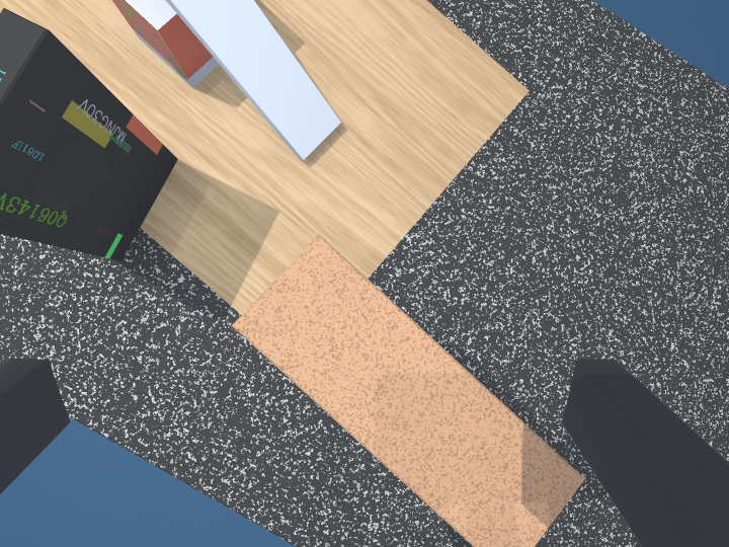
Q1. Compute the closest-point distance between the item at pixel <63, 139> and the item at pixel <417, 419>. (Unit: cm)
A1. 13 centimetres.

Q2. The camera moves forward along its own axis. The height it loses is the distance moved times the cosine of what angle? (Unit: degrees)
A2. 7 degrees.

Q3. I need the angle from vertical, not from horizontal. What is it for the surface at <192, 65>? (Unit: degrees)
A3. 0 degrees.

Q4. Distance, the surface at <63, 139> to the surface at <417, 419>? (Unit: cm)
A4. 21 centimetres.

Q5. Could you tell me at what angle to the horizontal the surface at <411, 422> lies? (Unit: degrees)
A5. 0 degrees.

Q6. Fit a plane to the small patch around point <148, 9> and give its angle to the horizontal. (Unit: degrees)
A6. 0 degrees.

